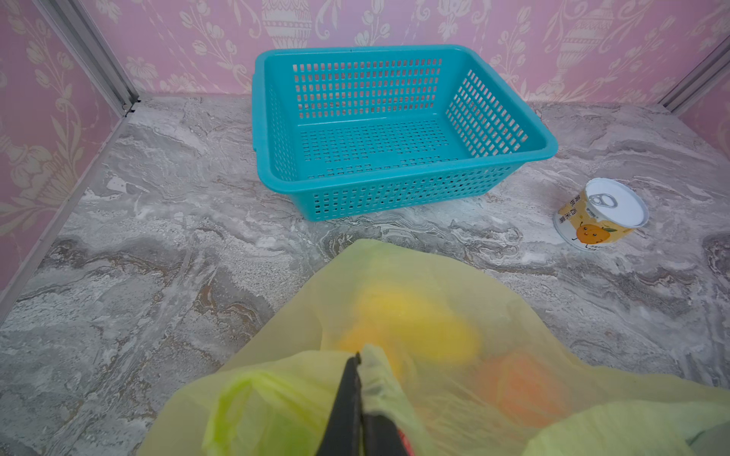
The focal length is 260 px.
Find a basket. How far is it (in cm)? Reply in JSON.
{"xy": [401, 125], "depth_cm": 47.2}
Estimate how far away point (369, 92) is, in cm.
44.1
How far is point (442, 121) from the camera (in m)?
0.48
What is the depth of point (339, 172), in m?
0.40
